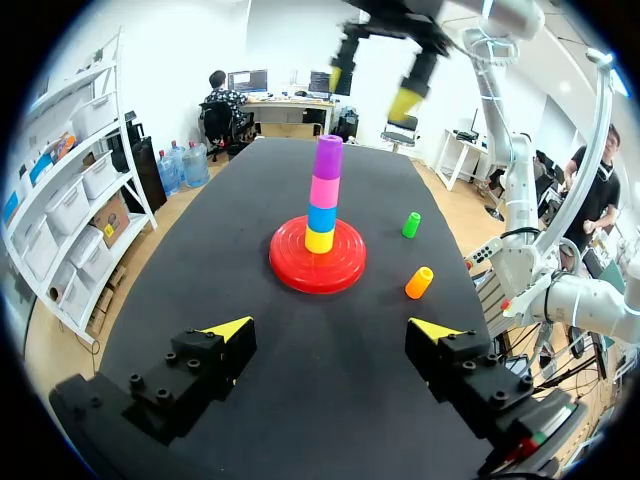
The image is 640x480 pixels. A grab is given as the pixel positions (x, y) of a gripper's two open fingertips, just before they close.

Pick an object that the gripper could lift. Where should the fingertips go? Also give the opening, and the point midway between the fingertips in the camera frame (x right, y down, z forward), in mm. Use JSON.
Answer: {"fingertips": [[401, 222], [420, 231]], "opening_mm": 47, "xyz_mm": [176, -37, 436]}

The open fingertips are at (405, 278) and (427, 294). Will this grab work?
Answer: Yes

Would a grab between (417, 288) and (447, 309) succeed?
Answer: No

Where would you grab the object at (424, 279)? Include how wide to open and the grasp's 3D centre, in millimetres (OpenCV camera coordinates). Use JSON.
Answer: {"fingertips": [[406, 275], [429, 293]], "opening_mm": 51, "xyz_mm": [146, 67, 326]}

